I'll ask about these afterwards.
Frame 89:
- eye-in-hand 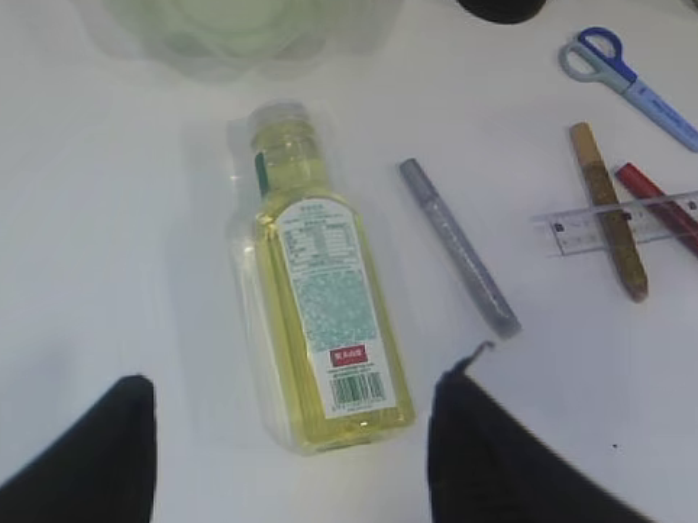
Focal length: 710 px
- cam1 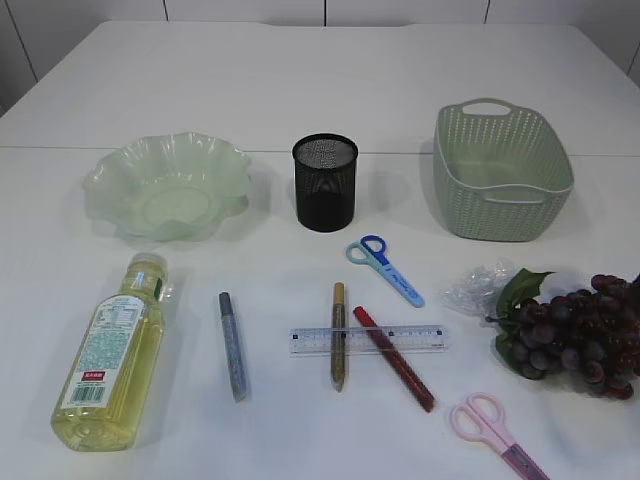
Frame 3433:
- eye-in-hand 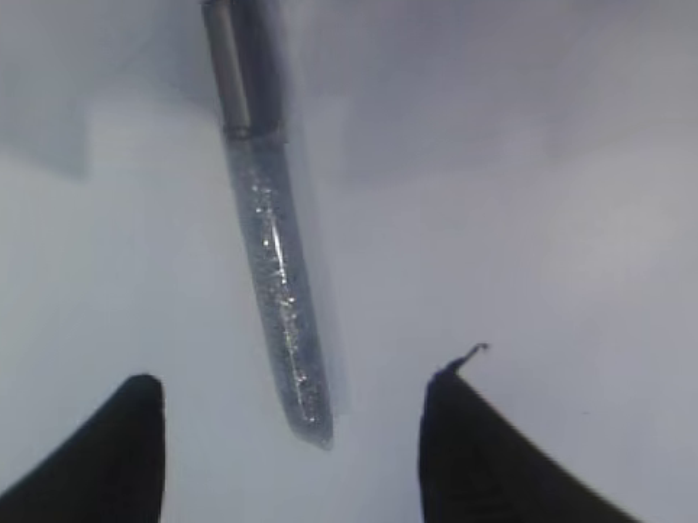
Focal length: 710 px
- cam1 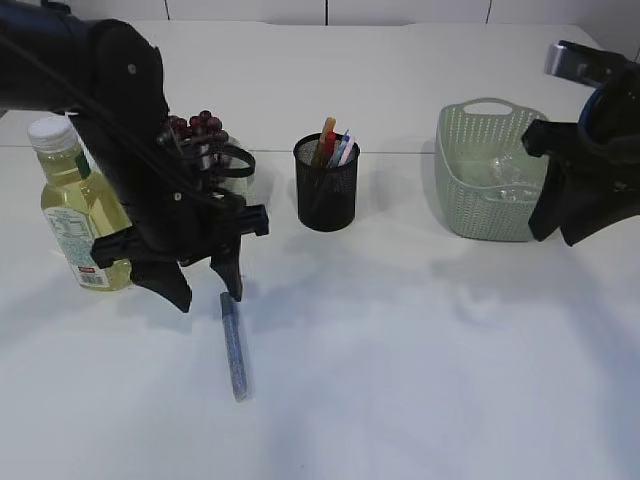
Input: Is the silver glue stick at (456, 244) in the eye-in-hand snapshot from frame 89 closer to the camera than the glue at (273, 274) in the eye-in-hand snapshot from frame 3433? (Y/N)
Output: N.
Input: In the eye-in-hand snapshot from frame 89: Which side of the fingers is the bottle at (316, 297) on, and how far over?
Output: Right 1.5 cm.
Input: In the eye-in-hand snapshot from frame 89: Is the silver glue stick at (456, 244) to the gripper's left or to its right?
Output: Right.
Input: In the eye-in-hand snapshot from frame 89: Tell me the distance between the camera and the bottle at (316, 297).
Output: 36.9 cm.
